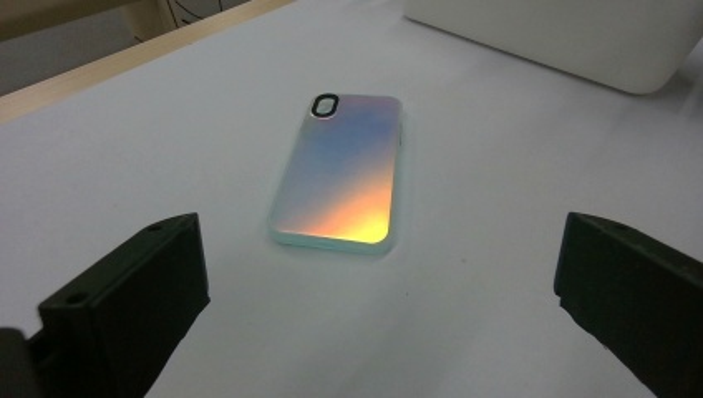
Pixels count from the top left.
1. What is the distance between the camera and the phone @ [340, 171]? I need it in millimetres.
250 millimetres.
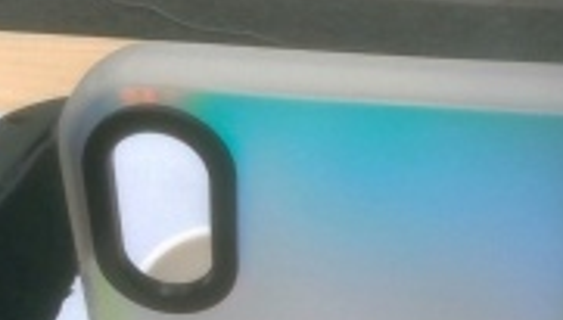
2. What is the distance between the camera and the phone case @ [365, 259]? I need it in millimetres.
80 millimetres.
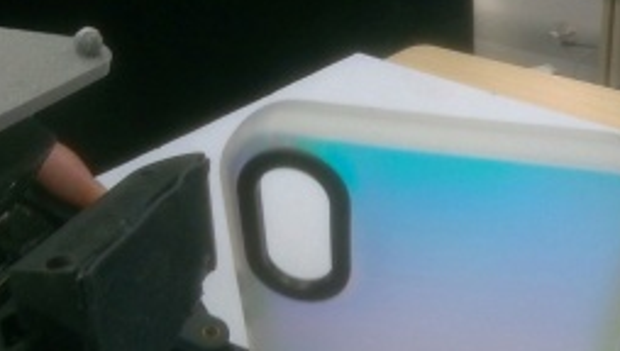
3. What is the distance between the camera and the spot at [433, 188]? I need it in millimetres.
72 millimetres.
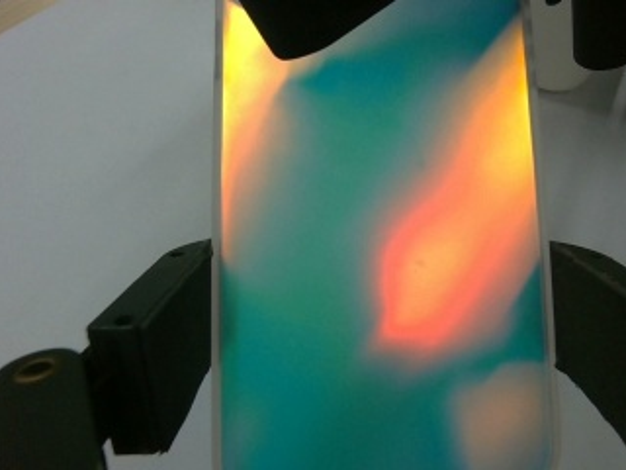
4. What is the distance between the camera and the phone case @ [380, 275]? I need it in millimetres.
79 millimetres.
